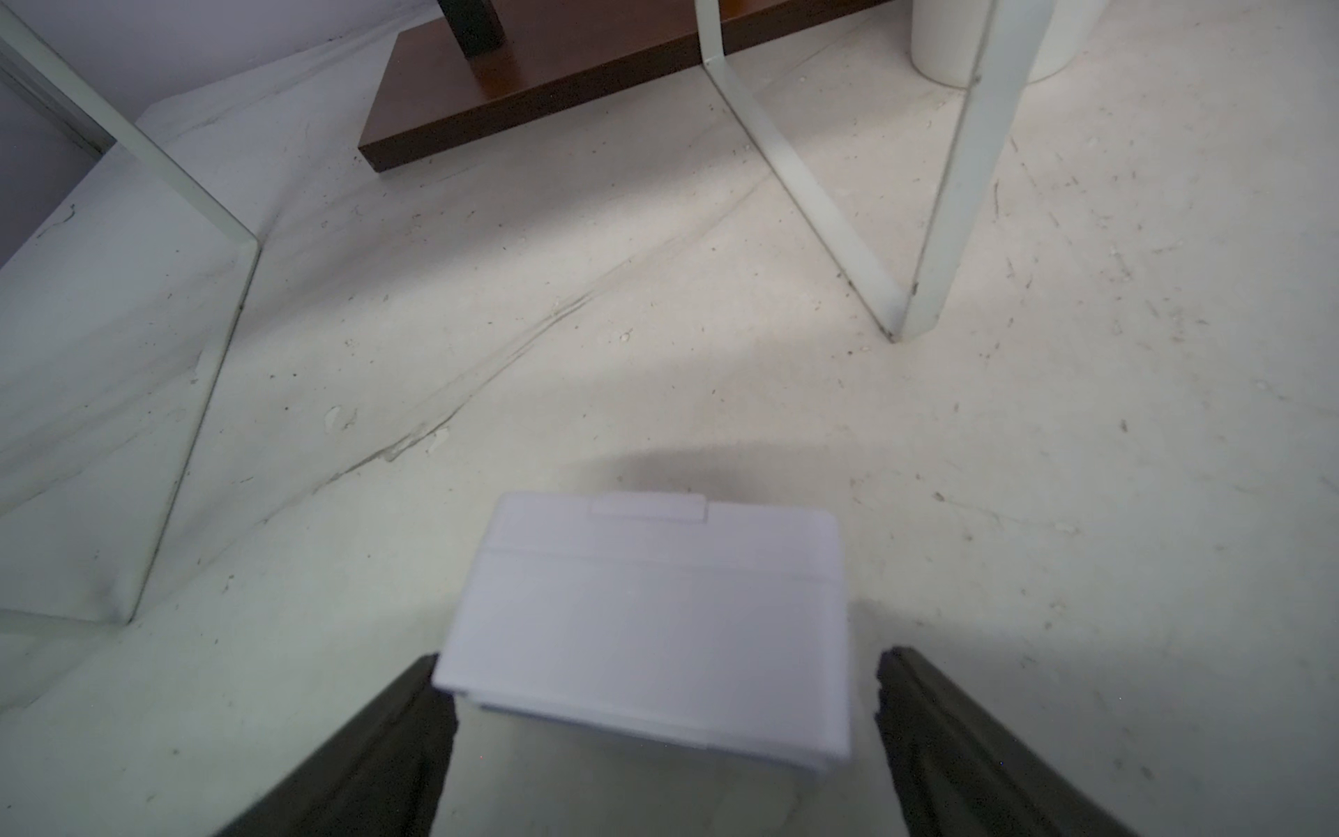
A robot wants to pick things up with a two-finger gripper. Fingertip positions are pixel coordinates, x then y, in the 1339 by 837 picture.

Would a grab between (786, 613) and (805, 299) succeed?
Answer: No

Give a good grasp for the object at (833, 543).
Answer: [[654, 815], [690, 490]]

